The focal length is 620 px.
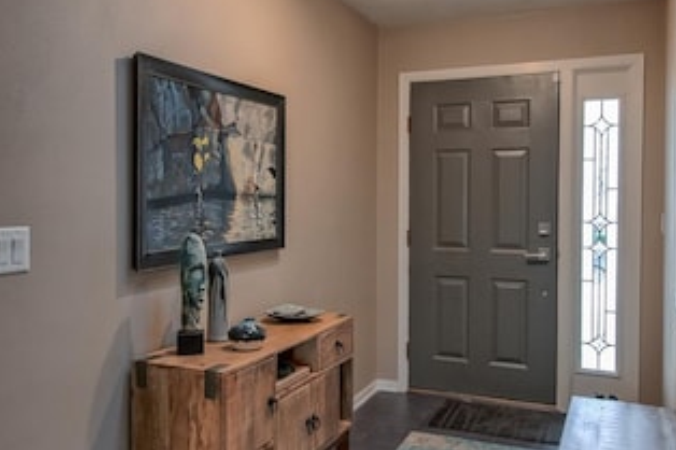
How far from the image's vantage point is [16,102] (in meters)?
1.62

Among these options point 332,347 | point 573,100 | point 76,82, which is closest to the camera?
point 76,82

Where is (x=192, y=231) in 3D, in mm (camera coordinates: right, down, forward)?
(-536, 20, 2280)

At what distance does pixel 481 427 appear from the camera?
349cm

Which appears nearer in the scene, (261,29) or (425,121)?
(261,29)

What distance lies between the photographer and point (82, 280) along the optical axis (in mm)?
1853

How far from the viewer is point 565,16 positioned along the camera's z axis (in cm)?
359

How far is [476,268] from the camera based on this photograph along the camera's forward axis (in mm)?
3910

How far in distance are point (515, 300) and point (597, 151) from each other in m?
1.02

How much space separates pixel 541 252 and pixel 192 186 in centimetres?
232

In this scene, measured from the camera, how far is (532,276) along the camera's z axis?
12.4ft

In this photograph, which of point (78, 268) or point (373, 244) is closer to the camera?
point (78, 268)

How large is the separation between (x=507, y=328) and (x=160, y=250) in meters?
2.47

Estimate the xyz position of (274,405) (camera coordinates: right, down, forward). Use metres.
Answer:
(-0.22, 0.63, 2.20)

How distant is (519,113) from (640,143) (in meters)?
0.70

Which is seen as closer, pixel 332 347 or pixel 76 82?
pixel 76 82

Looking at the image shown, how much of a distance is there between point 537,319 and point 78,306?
2785 millimetres

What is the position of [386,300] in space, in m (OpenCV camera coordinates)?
(0.32, 0.49, 4.13)

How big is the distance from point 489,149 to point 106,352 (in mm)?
2661

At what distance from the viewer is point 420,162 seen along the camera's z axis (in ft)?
13.1

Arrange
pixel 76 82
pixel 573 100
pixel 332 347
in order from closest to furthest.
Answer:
pixel 76 82
pixel 332 347
pixel 573 100

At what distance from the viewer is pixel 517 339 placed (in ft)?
12.6

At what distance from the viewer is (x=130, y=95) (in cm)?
199
